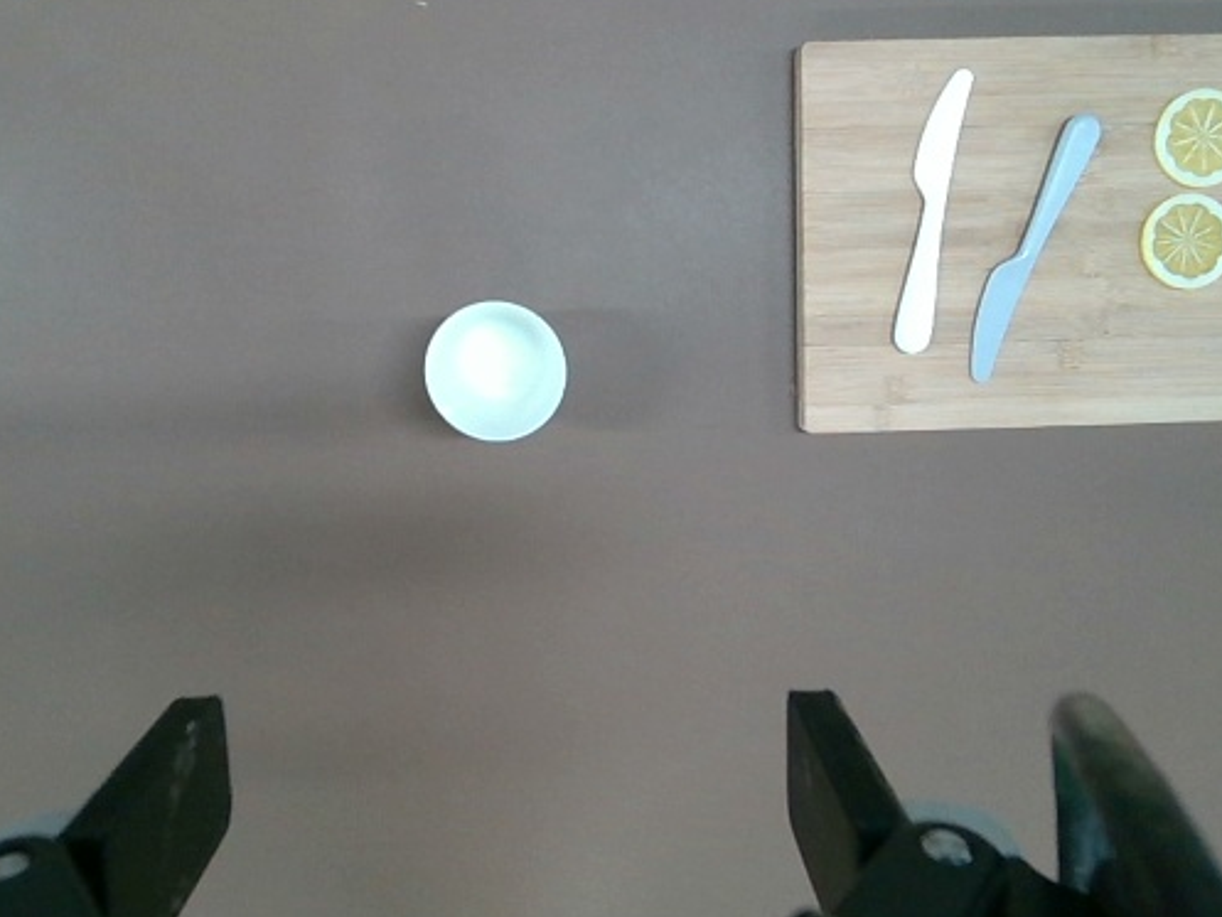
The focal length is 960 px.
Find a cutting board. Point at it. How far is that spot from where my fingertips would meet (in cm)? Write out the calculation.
Where the fingertips would meet: at (505, 706), depth ~ 16.4 cm
Cutting board: at (1107, 345), depth ~ 59.1 cm
Ahead = object depth - fingertip depth = 59.1 - 16.4 = 42.7 cm
Right of the fingertips ~ 34.8 cm
Down from the fingertips ~ -6.9 cm
Straight-line distance = sqrt(ahead**2 + right**2 + down**2) = sqrt(42.7**2 + 34.8**2 + (-6.9)**2) = 55.5 cm
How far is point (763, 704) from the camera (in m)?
0.619
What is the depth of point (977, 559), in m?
0.614
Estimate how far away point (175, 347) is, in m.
0.592
